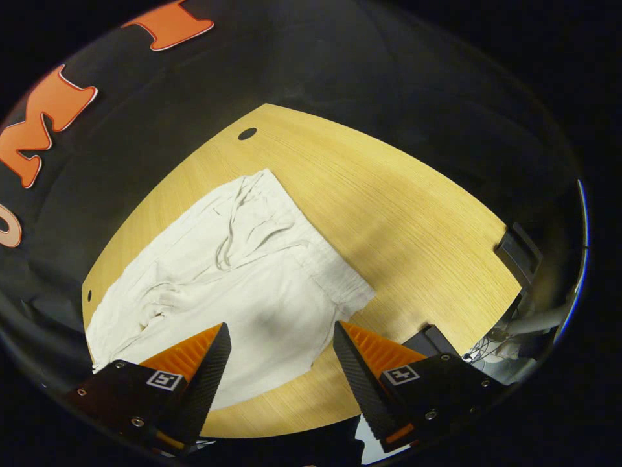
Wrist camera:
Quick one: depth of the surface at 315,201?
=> Depth: 29.3 centimetres.
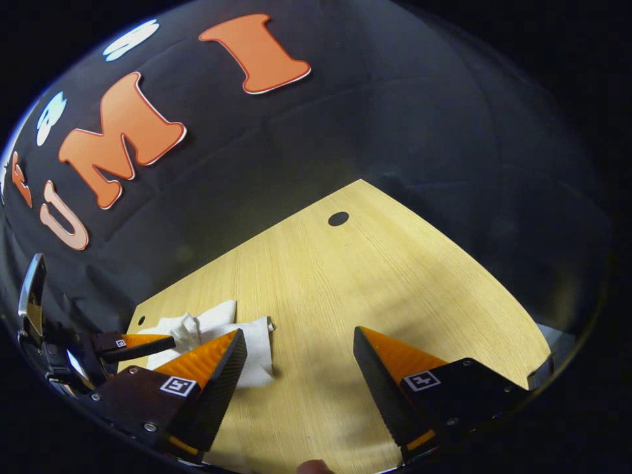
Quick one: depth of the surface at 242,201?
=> Depth: 51.5 centimetres.
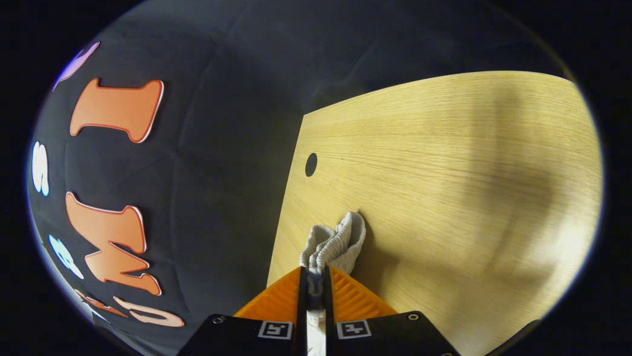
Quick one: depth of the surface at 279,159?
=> Depth: 46.3 centimetres.
